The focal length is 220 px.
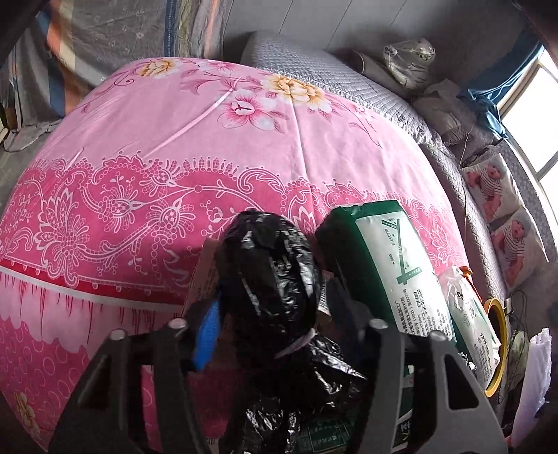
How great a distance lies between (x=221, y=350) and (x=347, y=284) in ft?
0.337

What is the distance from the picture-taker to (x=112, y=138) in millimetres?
168

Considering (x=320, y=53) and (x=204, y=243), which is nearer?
(x=204, y=243)

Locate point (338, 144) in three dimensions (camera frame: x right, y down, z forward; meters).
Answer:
(0.084, -0.115, 0.278)

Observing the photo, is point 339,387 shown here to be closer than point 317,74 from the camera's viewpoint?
Yes

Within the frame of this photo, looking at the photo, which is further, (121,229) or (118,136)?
(118,136)

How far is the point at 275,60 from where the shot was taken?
70.7cm

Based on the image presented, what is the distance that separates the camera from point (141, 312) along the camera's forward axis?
0.117 meters

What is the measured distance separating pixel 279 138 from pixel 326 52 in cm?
159.7

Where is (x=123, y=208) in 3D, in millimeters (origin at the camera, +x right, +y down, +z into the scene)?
(-130, -16, 144)

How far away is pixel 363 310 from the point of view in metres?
0.083

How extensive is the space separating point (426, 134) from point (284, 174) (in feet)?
4.054

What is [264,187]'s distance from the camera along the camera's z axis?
19.9 centimetres

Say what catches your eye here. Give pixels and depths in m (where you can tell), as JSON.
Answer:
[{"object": "pink flowered cloth", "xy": [174, 157], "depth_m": 0.182}, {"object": "window", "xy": [533, 115]}, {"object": "black plastic trash bag", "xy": [268, 272], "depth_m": 0.098}, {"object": "grey quilted sofa", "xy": [348, 80], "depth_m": 0.917}, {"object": "green-and-white pack", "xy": [394, 265], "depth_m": 0.137}]

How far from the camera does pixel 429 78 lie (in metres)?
1.180

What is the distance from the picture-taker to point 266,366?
0.303 feet

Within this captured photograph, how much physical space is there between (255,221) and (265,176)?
10.5 centimetres

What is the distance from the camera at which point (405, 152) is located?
0.345 meters
